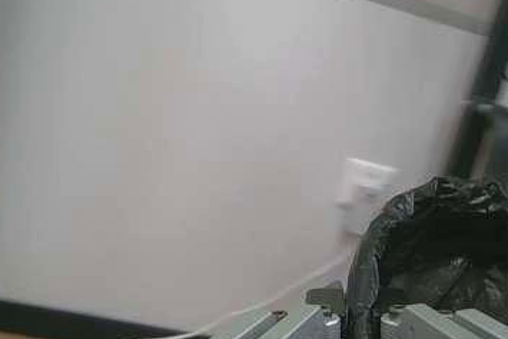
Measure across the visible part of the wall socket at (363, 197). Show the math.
True size ≈ 12.5 cm
Edges: (354, 234), (372, 163)
Apparent size = √((372 - 354)² + (234 - 163)²) = 73 px
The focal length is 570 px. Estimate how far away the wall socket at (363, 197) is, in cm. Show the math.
Depth = focal length × true size / apparent size = 570 × 12.5 / 73 = 97.6 cm
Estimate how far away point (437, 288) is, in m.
0.275
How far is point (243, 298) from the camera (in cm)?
99.4
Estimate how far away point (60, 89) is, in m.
0.869
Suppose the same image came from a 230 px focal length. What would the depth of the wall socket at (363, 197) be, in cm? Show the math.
Depth = focal length × true size / apparent size = 230 × 12.5 / 73 = 39.4 cm
